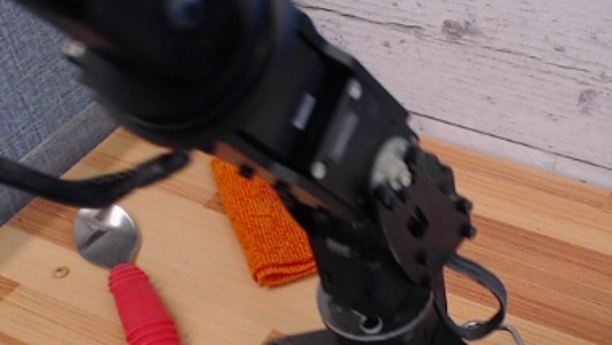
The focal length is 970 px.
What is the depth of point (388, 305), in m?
0.312
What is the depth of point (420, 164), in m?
0.278
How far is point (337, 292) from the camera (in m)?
0.322
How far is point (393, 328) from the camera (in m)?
0.318
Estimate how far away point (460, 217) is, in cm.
31.5
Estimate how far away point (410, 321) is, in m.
0.319
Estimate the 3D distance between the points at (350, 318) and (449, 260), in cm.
3.8
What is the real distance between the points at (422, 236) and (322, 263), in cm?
3.5
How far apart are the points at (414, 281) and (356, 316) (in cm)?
2.8
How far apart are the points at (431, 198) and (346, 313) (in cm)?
5.5
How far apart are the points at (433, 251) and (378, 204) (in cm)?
4.2
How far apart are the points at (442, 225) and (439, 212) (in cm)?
0.7
